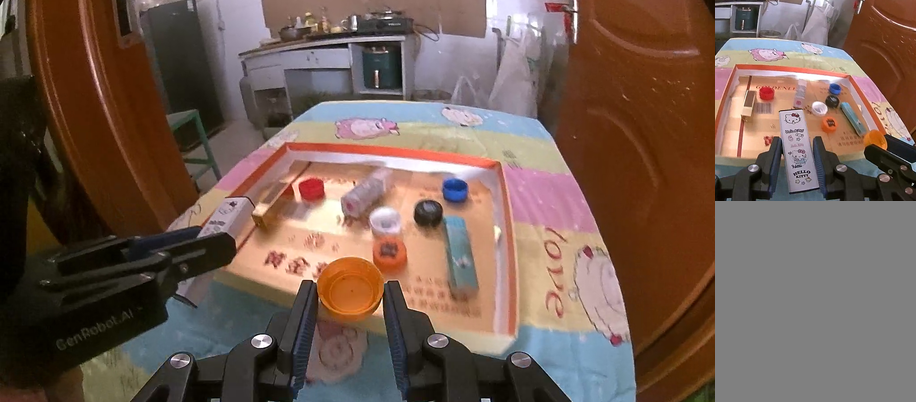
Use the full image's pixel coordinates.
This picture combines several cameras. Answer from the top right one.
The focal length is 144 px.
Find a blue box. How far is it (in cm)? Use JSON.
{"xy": [853, 119], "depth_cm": 27.1}
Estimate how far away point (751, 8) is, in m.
1.309
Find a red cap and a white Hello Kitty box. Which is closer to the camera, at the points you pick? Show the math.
Red cap: at (767, 94), depth ≈ 27.0 cm
White Hello Kitty box: at (797, 151), depth ≈ 11.5 cm
Comparison: 11.5 < 27.0
Answer: white Hello Kitty box
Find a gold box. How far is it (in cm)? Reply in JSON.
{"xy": [748, 105], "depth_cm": 23.5}
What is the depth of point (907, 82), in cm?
52.7
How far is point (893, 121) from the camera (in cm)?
31.8
